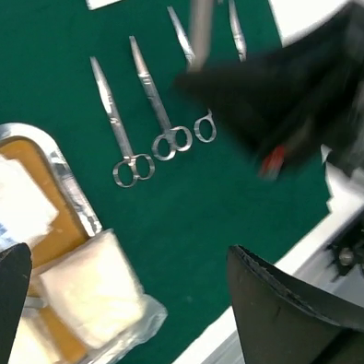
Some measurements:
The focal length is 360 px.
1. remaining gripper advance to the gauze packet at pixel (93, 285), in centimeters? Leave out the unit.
8.5
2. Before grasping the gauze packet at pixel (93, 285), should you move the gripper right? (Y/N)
N
